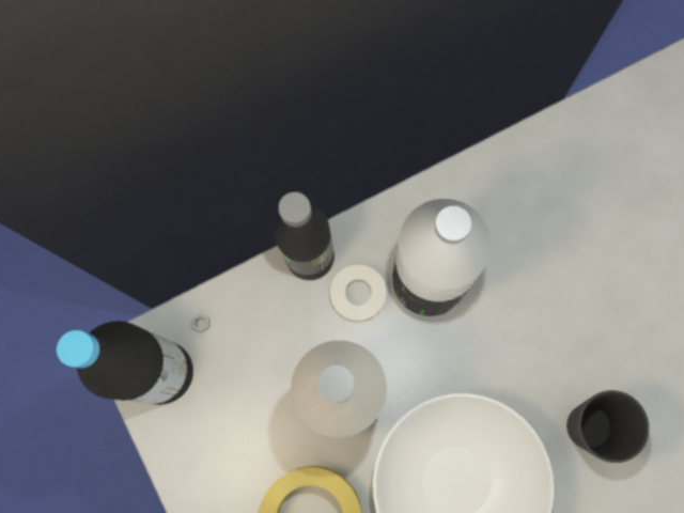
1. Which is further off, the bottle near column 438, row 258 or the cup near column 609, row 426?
the cup
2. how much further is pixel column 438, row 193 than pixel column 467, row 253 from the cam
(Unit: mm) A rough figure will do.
291mm
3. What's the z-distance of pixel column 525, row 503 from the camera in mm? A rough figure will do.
927mm
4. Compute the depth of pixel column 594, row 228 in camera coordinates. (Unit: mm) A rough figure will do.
1018mm
